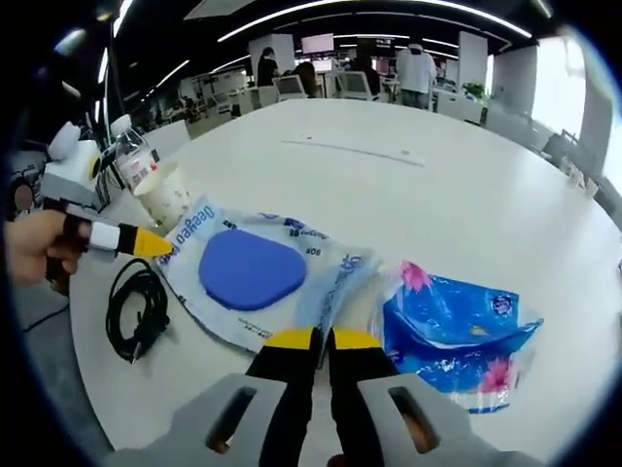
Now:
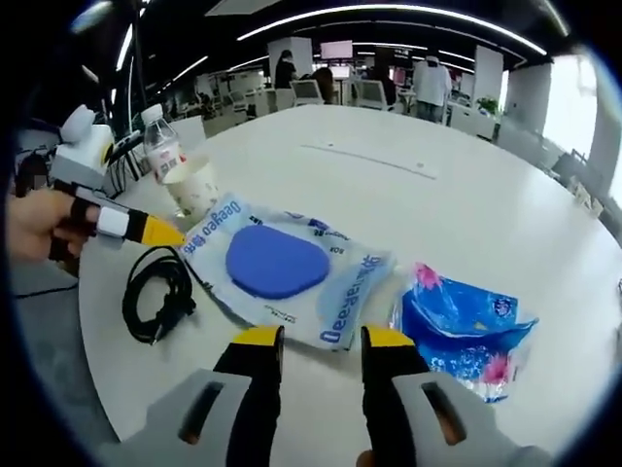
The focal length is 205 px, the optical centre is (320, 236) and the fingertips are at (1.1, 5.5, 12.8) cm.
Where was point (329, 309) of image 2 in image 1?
[307, 321]
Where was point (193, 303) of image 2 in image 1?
[167, 319]
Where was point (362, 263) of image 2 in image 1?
[342, 264]
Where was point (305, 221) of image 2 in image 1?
[280, 221]
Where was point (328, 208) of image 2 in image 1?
[306, 205]
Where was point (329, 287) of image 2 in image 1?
[306, 294]
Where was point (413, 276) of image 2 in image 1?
[398, 277]
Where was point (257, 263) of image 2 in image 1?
[229, 271]
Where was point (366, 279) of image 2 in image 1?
[344, 283]
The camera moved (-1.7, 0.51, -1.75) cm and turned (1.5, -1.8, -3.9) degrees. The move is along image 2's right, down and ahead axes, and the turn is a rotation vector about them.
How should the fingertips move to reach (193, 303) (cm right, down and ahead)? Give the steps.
In image 1: (167, 319)
Lens distortion: too large to triangulate
Depth by eye ≈ 15.1 cm
Right of the camera ≈ -11.4 cm
Down from the camera ≈ 5.9 cm
From the fingertips = (right, down, depth) − fingertips = (-11.4, 5.9, 15.1) − (1.1, 5.5, 12.8) = (-12.5, 0.4, 2.3) cm
Between the fingers? no
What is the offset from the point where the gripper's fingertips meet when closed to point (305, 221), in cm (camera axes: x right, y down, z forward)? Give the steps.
In image 1: (280, 221)
Lens distortion: small
Without the rotation = (280, 221) rotated by (-1.5, 1.8, 3.9) degrees = (288, 224)
Disparity in x = 288 − 305 = -17 px
Pixels from centre = 288 − 320 = -32 px
Depth = (focal length × move right − pixels from centre × move ahead) / disparity = (205 × (-1.7) − (-32) × (-1.75)) / (-17) = (-348.5 − 56) / (-17) = -404.5 / (-17) = 23.8 cm
Right of the camera = (x − centre x) × depth / focal length = (305 − 320) × 23.8 / 205 = -1.7 cm
Down from the camera = (y − centre y) × depth / focal length = (221 − 236) × 23.8 / 205 = -1.7 cm
From the fingertips = (right, down, depth) − fingertips = (-1.7, -1.7, 23.8) − (1.1, 5.5, 12.8) = (-2.8, -7.2, 11.0) cm
Between the fingers? no
